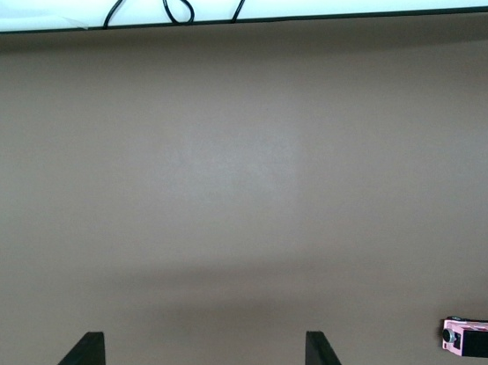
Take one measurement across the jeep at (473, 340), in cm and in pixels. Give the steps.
Physical span ≈ 5.6 cm
Edge pixels: (472, 356), (475, 321)
Span in pixels = √((475 − 472)² + (356 − 321)²) = 35 px
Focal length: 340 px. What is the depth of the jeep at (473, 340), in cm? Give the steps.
Distance = focal length × physical span ÷ span in pixels = 340 × 5.6 ÷ 35 = 54.4 cm
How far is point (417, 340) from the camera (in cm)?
58.3
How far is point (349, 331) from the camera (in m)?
0.58
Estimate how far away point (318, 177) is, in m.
0.58
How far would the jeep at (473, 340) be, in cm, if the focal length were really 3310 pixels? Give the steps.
Distance = focal length × physical span ÷ span in pixels = 3310 × 5.6 ÷ 35 = 529.6 cm
